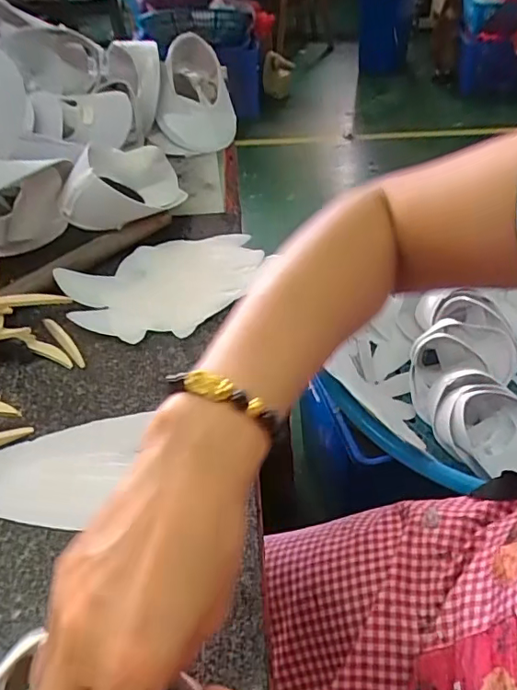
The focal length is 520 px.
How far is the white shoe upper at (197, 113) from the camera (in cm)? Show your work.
Endpoints: (175, 37), (208, 154)
Actual span ≈ 16.2 cm
Span in pixels = √((208 - 175)² + (154 - 37)²) = 122 px
Distance = focal length × actual span / span in pixels = 520 × 16.2 / 122 = 69.0 cm
